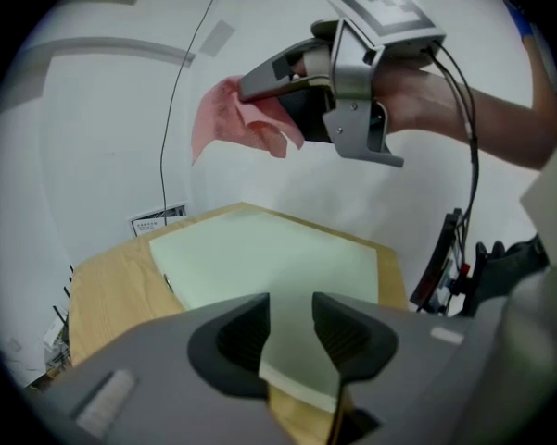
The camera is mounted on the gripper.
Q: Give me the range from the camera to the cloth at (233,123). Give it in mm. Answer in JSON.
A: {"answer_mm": 150}
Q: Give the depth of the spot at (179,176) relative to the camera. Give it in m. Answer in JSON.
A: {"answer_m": 0.616}
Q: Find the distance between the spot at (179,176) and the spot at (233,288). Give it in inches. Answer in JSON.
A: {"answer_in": 28.5}
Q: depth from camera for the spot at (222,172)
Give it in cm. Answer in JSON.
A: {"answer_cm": 62.9}
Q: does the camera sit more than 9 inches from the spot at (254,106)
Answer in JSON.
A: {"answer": false}
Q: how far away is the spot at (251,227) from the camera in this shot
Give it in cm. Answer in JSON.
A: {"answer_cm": 27.5}
